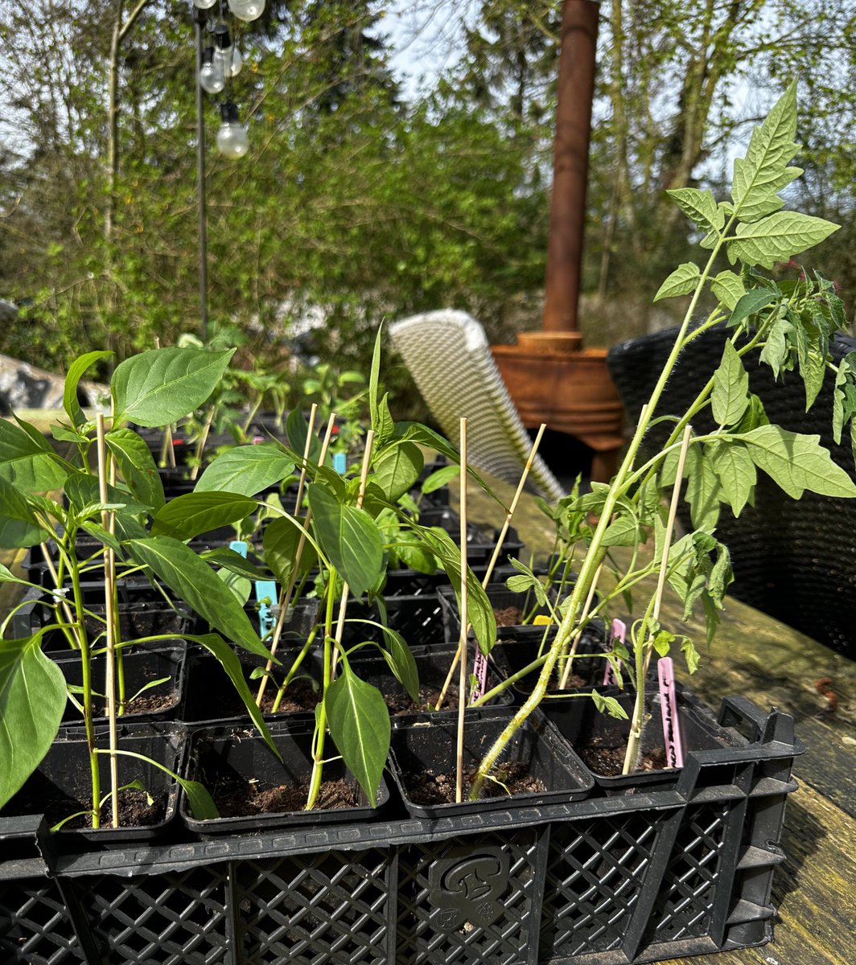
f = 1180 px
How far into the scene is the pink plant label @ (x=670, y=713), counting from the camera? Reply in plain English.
The estimated depth of the pink plant label @ (x=670, y=713) from the camera is 624 mm.
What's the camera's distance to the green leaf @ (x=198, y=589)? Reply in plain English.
From where the picture was taken, the green leaf @ (x=198, y=589) is about 472 mm away.
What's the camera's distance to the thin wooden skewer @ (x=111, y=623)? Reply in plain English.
Relative to the camera, the thin wooden skewer @ (x=111, y=623) sits at a depth of 529 mm.
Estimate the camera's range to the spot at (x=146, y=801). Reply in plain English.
Measured from the camera, the spot at (x=146, y=801) is 593 mm away.
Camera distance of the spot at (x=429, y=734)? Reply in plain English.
The spot at (x=429, y=734) has a depth from the camera of 631 mm.
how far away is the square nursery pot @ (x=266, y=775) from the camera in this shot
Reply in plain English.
The depth of the square nursery pot @ (x=266, y=775) is 624 mm.
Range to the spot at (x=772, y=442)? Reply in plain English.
The range from the camera to the spot at (x=772, y=442) is 544 mm.
